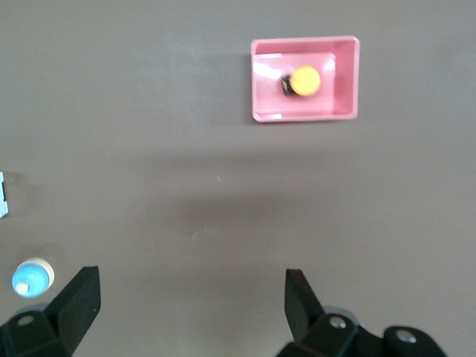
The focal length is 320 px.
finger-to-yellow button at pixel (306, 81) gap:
34 centimeters.
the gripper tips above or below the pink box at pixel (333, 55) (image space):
Below.
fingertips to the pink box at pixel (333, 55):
44 centimeters.
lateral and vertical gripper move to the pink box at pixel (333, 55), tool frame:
Right: 20 centimeters, up: 19 centimeters.
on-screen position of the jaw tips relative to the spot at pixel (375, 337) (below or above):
Above.
